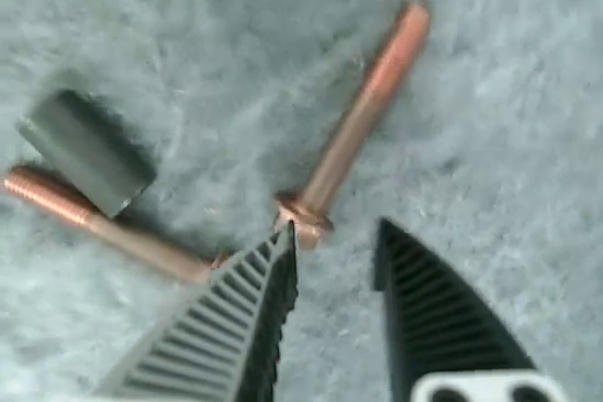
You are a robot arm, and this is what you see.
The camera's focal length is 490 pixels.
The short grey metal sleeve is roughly 2.1 cm across.
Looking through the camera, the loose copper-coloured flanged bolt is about 13.8 cm away.
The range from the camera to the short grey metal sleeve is 13.9 cm.
